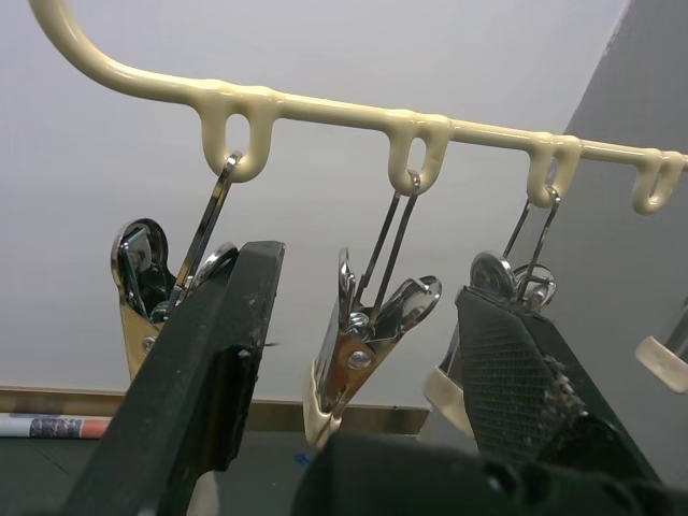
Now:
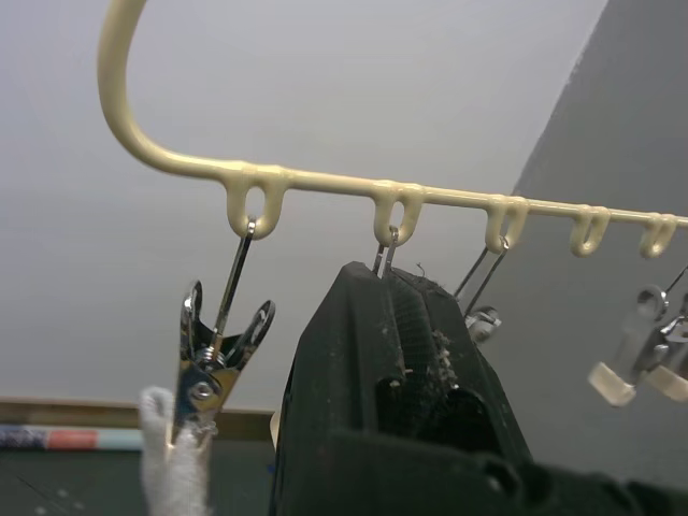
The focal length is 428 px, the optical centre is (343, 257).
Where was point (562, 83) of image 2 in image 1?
[598, 55]
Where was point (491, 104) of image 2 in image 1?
[521, 81]
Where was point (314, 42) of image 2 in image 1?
[333, 23]
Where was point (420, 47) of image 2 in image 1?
[444, 23]
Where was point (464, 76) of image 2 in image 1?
[492, 52]
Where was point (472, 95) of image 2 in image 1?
[500, 72]
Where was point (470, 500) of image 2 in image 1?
on the gripper
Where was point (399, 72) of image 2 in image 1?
[422, 51]
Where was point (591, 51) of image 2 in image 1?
[631, 17]
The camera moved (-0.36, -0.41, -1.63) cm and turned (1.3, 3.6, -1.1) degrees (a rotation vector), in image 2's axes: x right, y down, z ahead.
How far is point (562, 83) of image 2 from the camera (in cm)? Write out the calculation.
Same point in image 1: (598, 55)
Lens distortion: small
With the camera's turn undone = (598, 55) rotated by (-1.3, -3.6, 1.1) degrees = (564, 78)
Disparity in y = 78 − 83 = -5 px, too small to triangulate
Depth by eye ≈ 78.3 cm
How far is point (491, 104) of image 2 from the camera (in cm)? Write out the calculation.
Same point in image 1: (521, 81)
Lens distortion: small
With the camera's turn undone = (521, 81) rotated by (-1.3, -3.6, 1.1) degrees = (492, 99)
Disparity in y = 99 − 104 = -5 px, too small to triangulate
Depth by eye ≈ 77.1 cm
